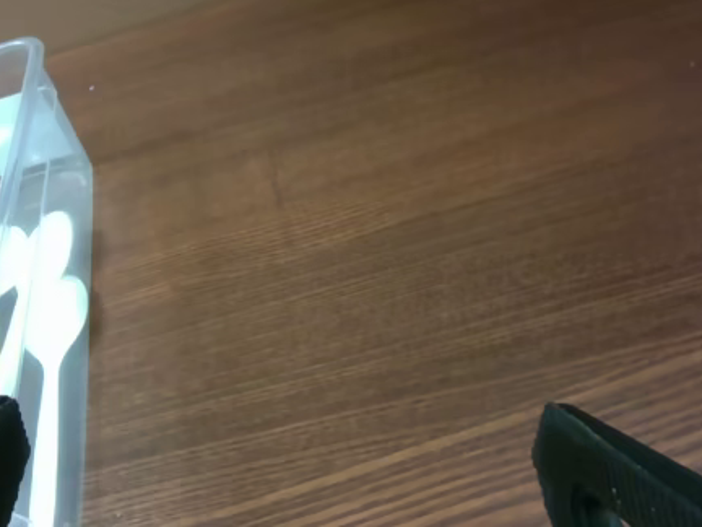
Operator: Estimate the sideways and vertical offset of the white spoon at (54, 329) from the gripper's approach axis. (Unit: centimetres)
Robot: Move the gripper 12 cm to the left and 9 cm down.
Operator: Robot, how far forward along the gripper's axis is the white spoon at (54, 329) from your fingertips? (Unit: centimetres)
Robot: Estimated 16 cm.
